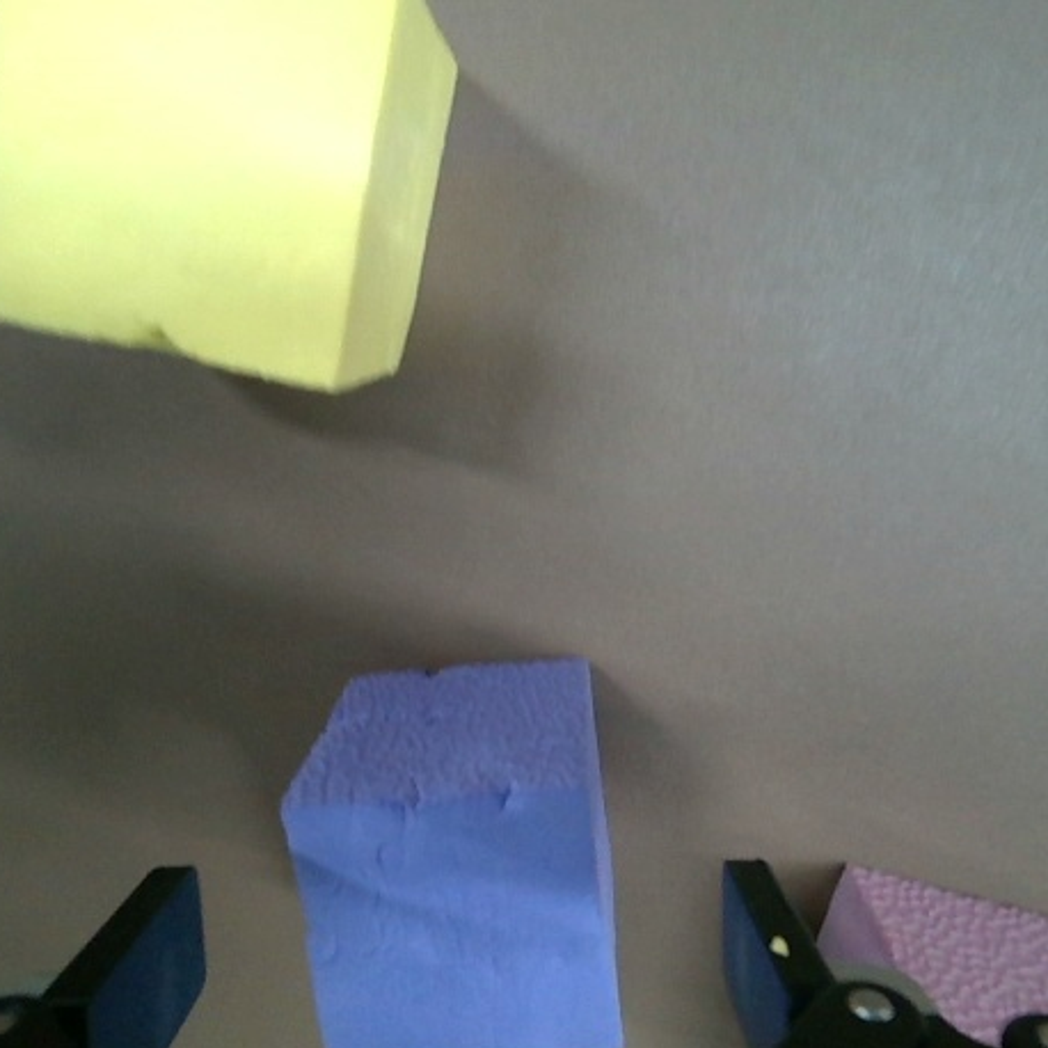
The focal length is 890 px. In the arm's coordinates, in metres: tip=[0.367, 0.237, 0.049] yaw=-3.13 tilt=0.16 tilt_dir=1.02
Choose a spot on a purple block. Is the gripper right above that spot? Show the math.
Purple block: at (454, 882)
Spot straight below the gripper: (464, 875)
Error right in the image ≈ 0.000 m
Error up in the image ≈ 0.007 m
Image right, in the arm's axes = (cos(yaw), sin(yaw)) = (cos(-3.13), sin(-3.13)) = (-1.000, -0.012)
Image up, in the arm's axes = (-sin(yaw), cos(yaw)) = (0.012, -1.000)
Move = error right · image right + error up · image up = 0.000 · (-1.000, -0.012) + 0.007 · (0.012, -1.000) = (0.000, -0.007) m
New position = tip + move = (0.367, 0.237) + (0.000, -0.007) = (0.367, 0.230) m
Length of the move = √(0.000² + (-0.007)²) = 0.007 m
Lined up (within 0.02 m)? 0.007 < 0.02, so yes
